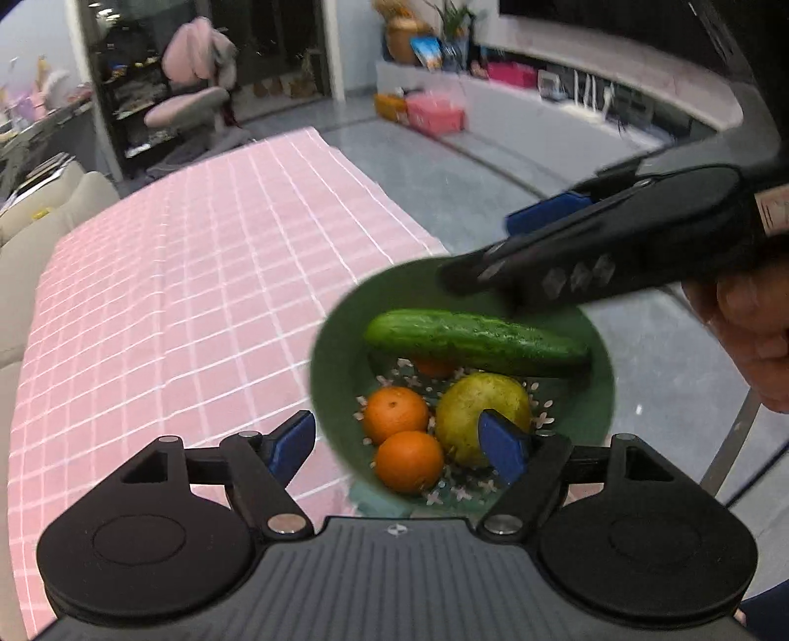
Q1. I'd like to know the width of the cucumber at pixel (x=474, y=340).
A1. about 0.034m

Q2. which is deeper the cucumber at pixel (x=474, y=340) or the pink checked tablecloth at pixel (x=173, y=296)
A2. the pink checked tablecloth

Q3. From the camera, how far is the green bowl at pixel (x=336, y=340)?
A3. about 0.244m

